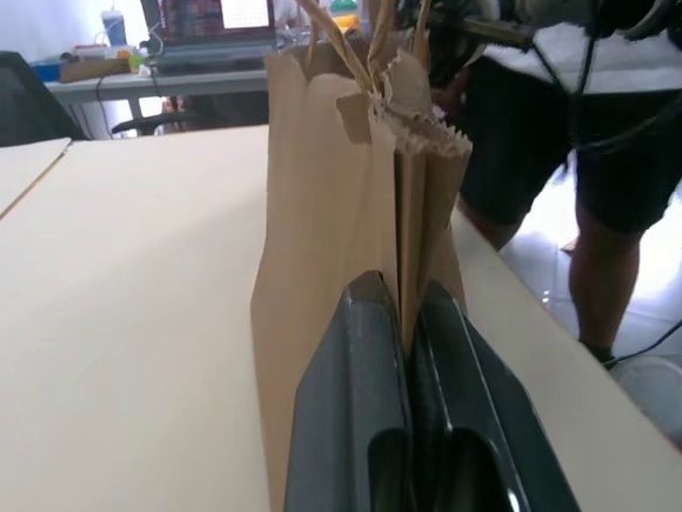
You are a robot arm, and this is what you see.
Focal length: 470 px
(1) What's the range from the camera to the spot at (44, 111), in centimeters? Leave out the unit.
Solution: 113.3
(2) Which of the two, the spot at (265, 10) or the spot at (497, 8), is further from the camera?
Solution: spot at (265, 10)
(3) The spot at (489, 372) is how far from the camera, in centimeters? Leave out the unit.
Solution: 6.6
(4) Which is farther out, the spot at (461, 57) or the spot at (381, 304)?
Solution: spot at (461, 57)
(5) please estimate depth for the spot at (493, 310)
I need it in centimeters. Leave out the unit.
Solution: 29.9
